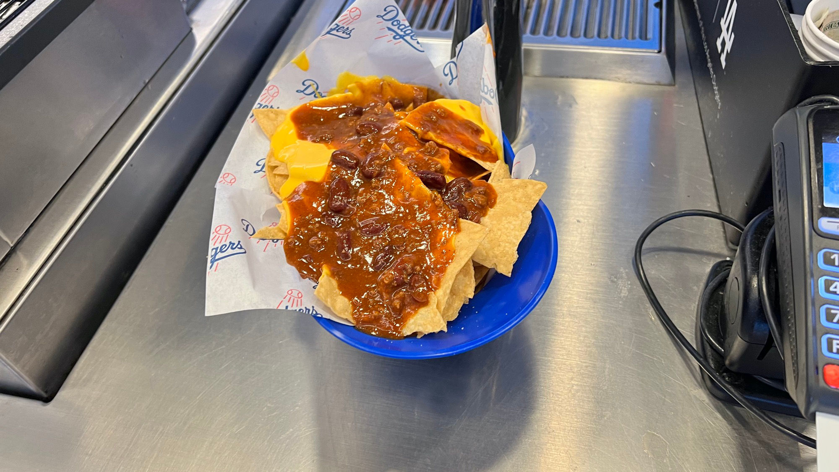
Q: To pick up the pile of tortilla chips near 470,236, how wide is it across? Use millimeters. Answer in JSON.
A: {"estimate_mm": 197}
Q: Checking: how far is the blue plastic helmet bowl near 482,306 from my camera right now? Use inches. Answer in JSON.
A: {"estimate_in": 17.4}
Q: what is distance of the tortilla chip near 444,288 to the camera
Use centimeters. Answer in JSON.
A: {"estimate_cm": 42.5}
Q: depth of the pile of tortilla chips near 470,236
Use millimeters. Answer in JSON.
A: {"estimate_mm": 441}
